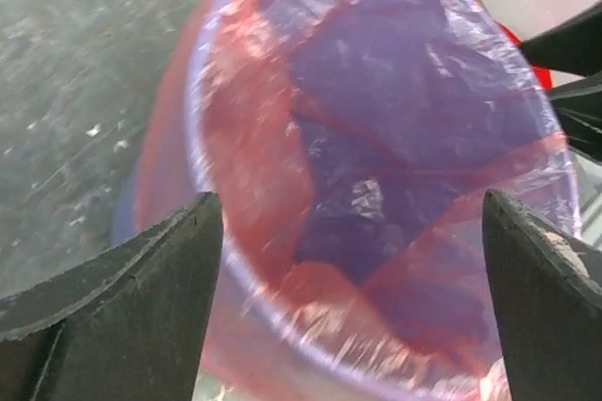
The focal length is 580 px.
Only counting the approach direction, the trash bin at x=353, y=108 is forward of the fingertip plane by 19.3 cm.
